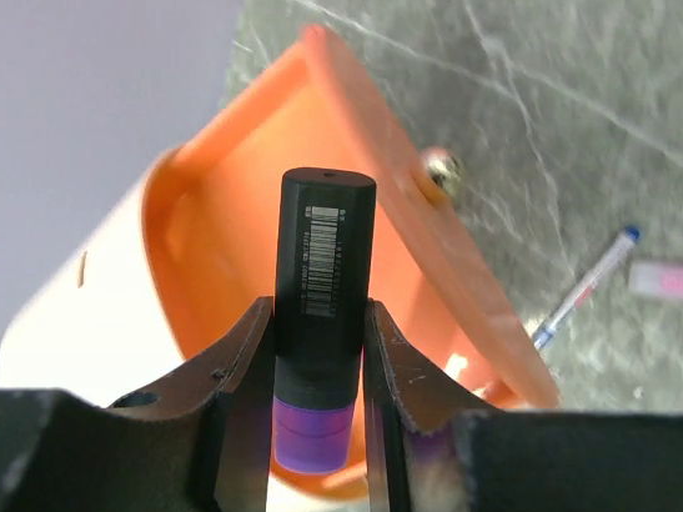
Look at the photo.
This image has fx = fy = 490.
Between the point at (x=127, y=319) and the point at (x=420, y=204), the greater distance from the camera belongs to the point at (x=127, y=319).
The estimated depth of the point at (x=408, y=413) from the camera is 66mm.
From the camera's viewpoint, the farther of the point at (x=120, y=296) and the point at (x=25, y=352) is the point at (x=25, y=352).
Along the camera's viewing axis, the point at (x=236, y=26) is 507mm out.
